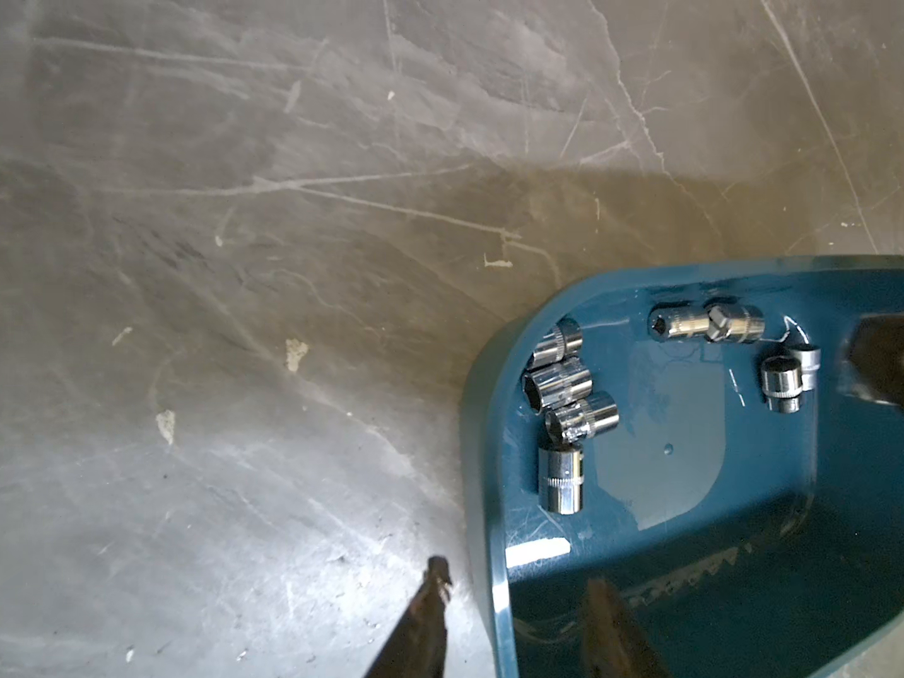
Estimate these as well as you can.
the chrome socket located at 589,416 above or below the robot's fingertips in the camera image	above
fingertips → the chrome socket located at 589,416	9.6cm
